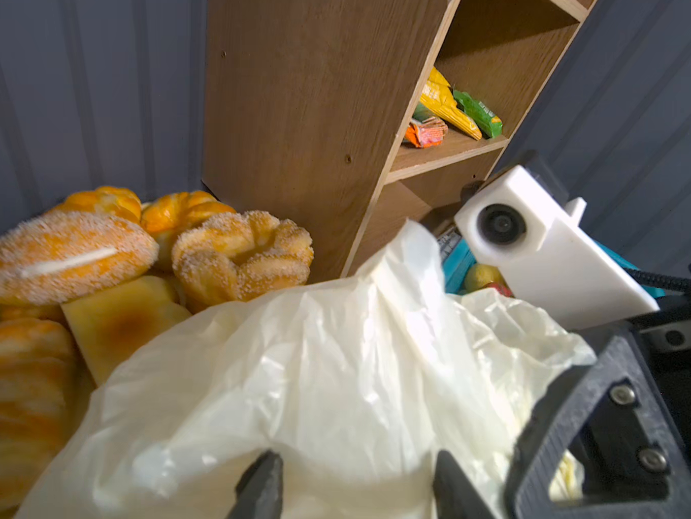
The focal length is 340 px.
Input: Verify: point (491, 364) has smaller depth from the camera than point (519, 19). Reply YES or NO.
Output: YES
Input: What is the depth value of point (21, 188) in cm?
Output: 32.5 centimetres
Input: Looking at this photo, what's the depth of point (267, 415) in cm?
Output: 8.3 centimetres
